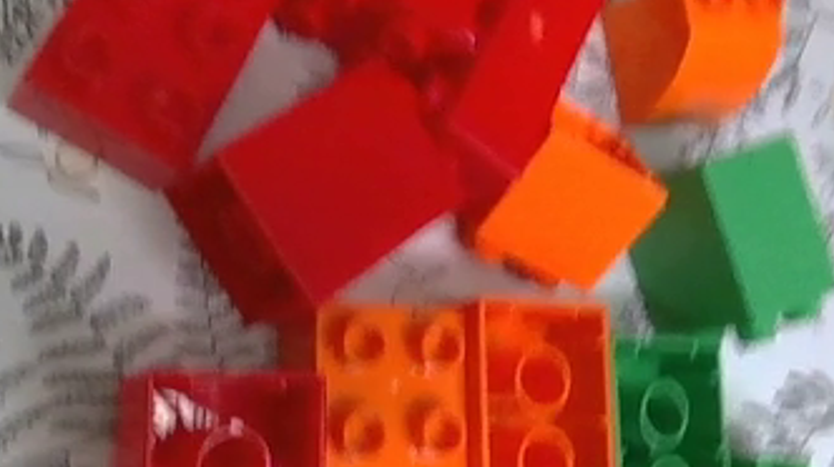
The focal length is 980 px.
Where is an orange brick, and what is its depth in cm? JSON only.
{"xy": [694, 41], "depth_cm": 22.3}
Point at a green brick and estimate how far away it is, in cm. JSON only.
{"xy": [734, 254], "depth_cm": 21.2}
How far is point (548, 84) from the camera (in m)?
0.195
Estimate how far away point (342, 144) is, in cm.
17.1
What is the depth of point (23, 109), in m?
0.173
